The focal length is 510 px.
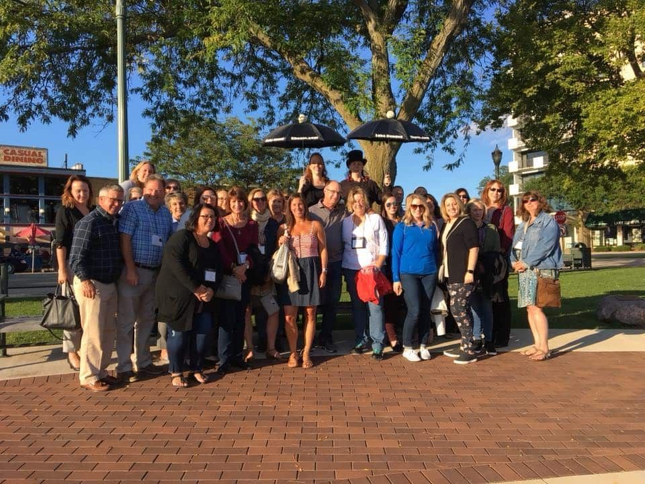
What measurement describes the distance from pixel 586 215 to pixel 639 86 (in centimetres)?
3769

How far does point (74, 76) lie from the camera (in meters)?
12.2

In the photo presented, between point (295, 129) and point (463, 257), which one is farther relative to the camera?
point (295, 129)

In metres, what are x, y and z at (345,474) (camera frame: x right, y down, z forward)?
(0.15, 1.53, 3.36)

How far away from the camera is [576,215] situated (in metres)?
51.6

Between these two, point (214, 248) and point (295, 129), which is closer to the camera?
point (214, 248)

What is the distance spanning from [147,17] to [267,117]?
4060 mm

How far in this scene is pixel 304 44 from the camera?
11109mm

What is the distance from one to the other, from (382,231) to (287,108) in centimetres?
893

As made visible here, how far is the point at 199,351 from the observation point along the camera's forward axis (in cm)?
544

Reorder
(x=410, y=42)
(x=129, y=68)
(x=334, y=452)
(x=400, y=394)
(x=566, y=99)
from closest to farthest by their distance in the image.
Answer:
(x=334, y=452) < (x=400, y=394) < (x=410, y=42) < (x=129, y=68) < (x=566, y=99)

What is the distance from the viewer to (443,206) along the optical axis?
6.35m

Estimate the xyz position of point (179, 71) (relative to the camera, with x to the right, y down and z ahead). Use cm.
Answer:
(-347, -412, 1237)

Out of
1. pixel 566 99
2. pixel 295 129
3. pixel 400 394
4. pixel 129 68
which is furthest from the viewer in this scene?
pixel 566 99

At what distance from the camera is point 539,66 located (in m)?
14.4

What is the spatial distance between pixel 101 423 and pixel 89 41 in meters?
10.5

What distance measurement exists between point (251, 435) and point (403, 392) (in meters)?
1.72

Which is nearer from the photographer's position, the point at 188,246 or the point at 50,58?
the point at 188,246

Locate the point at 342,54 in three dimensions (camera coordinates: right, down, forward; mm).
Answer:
(430, -4059, 11078)

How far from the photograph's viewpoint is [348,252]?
21.5ft

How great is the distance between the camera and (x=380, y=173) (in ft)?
34.3

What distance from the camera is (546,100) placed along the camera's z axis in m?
15.5

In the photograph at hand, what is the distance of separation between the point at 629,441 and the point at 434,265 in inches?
114
